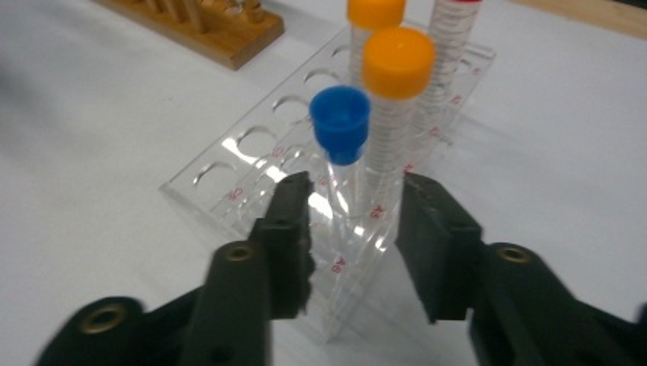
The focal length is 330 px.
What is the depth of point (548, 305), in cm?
5.6
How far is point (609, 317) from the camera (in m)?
0.062
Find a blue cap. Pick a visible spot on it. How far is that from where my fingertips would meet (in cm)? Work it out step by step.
Where the fingertips would meet: at (349, 208), depth ≈ 11.2 cm
Blue cap: at (341, 105), depth ≈ 8.8 cm
Ahead = object depth − fingertip depth = 8.8 − 11.2 = -2.4 cm
Right of the fingertips ≈ -0.4 cm
Down from the fingertips ≈ -2.9 cm
Total distance = √(ahead² + right² + down²) = √((-2.4)² + (-0.4)² + (-2.9)²) = 3.8 cm
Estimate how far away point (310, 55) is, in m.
0.286
